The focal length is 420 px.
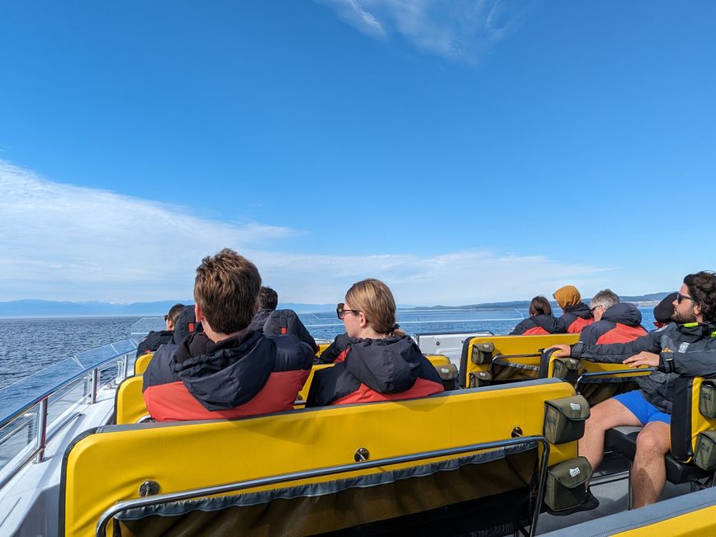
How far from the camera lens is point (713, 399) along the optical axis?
2.02 meters

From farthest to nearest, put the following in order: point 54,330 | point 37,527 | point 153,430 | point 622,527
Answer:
point 54,330
point 37,527
point 153,430
point 622,527

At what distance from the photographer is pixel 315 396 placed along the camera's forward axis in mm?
1875

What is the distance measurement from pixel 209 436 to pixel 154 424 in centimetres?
18

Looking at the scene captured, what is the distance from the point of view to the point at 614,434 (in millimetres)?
2533

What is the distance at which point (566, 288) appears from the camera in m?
4.96

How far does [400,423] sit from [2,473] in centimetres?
239

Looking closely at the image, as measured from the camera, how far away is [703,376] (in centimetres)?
219

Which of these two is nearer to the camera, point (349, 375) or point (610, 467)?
point (349, 375)

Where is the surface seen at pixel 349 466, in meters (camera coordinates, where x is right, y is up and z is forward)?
(-0.03, -0.69, 1.44)

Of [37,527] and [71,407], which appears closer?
[37,527]

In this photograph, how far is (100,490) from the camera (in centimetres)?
128

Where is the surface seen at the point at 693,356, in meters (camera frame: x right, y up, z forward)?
(1.85, -0.49, 2.24)

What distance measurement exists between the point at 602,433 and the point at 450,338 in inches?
157

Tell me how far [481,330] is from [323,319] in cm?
315

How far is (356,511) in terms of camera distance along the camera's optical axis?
149 centimetres

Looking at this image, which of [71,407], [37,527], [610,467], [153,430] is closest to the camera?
[153,430]

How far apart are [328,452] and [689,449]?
1.93 meters

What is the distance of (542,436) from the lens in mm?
1782

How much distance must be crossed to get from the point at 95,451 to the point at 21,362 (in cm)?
2648

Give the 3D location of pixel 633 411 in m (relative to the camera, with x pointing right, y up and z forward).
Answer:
(1.78, -0.92, 2.64)

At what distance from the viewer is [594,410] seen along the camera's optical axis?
9.39 ft
